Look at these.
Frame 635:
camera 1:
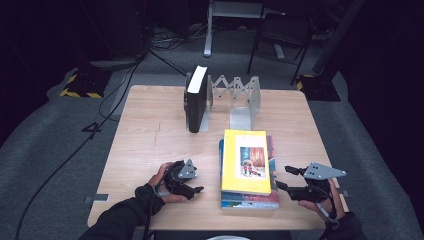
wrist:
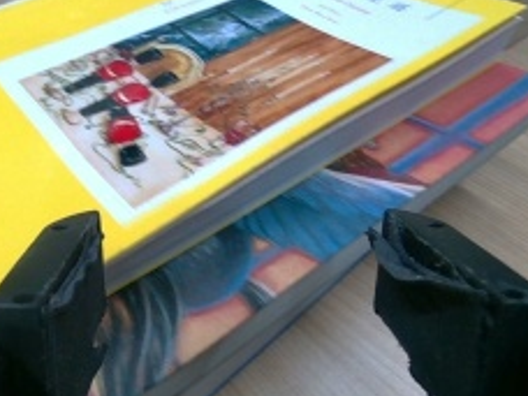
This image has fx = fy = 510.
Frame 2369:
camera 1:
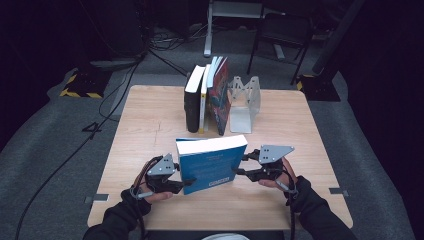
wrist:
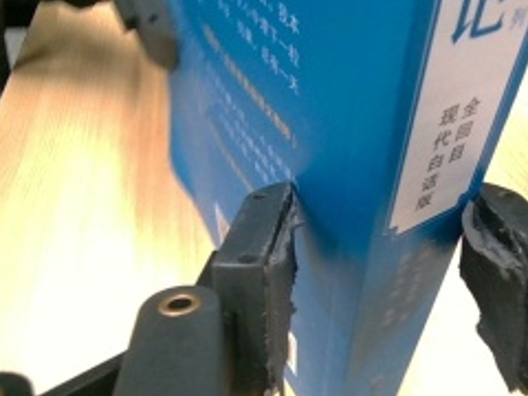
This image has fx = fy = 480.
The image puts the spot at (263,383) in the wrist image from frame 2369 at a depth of 7 cm.
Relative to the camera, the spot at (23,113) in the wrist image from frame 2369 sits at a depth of 31 cm.
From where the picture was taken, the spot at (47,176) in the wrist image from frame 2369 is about 27 cm away.
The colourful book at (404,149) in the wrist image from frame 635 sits 18 cm from the camera.
